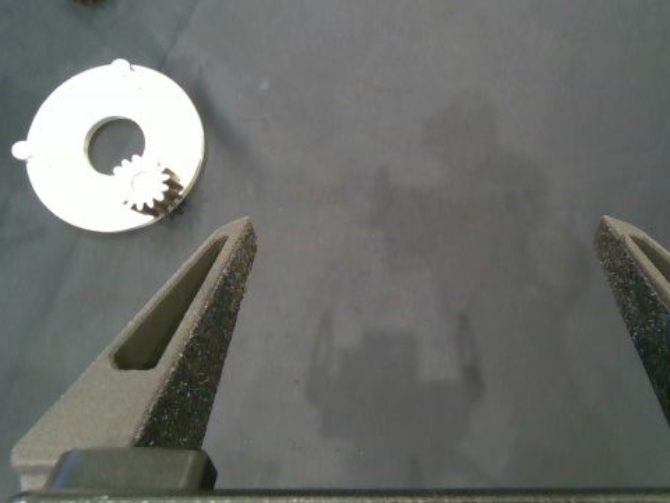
Guess how far the spot at pixel x=496, y=280 is from the lens. A rough figure will do.
Approximately 13 in.
How far does the spot at pixel x=585, y=330 lie from the point of view of this shot? A rough figure will do.
Approximately 13 in.
Can you tell if the spot at pixel x=116, y=419 is closer to the camera than the spot at pixel x=497, y=303? (yes/no)
Yes.
i need the depth for the spot at pixel x=126, y=471
A rough figure will do.
Approximately 3 in.
